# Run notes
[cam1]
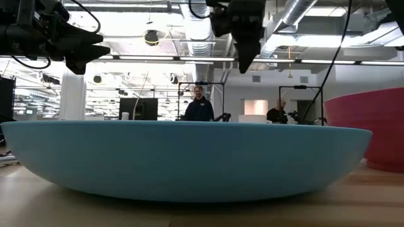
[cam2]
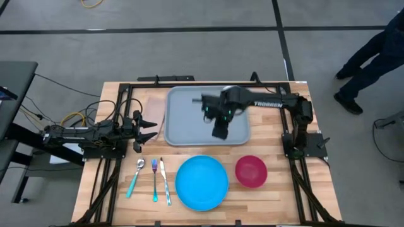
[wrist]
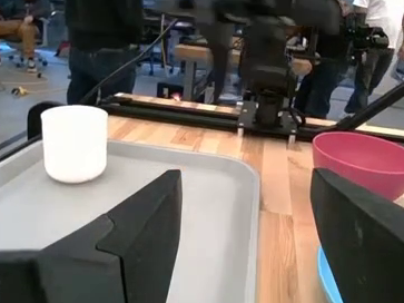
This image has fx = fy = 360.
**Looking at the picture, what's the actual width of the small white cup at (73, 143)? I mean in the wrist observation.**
Approx. 8.5cm.

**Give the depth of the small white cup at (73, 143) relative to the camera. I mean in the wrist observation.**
Approx. 48.3cm.

